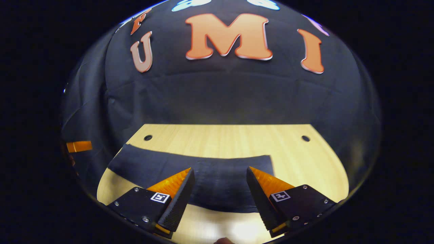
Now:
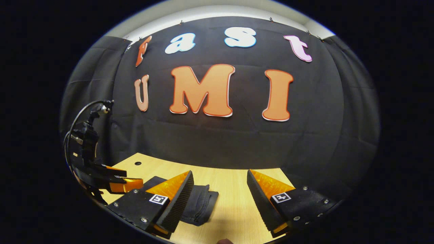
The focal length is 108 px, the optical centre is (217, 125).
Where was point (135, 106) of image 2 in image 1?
[134, 70]
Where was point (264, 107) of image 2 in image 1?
[303, 57]
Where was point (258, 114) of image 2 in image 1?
[298, 62]
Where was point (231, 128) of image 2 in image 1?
[270, 73]
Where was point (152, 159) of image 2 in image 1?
[165, 127]
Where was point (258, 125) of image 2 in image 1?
[297, 72]
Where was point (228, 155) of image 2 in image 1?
[265, 108]
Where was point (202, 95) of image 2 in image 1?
[233, 37]
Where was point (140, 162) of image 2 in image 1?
[151, 136]
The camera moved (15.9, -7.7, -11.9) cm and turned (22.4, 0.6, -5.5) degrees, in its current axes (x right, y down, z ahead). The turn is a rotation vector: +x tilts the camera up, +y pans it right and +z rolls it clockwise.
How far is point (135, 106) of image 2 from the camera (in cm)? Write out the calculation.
In image 1: (134, 70)
Lens distortion: too large to triangulate
Depth: about 62.0 cm
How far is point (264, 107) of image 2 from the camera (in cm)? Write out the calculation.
In image 1: (303, 57)
Lens distortion: too large to triangulate
Depth: about 48.6 cm
